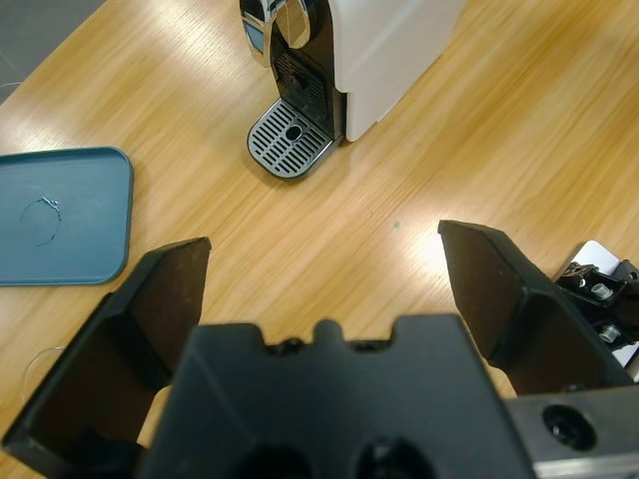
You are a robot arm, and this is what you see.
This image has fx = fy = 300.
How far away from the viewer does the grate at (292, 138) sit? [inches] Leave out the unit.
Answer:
13.4
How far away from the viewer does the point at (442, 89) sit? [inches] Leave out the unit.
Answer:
14.4
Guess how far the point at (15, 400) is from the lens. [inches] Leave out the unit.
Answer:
13.3
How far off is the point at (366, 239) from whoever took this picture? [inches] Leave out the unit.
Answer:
13.6
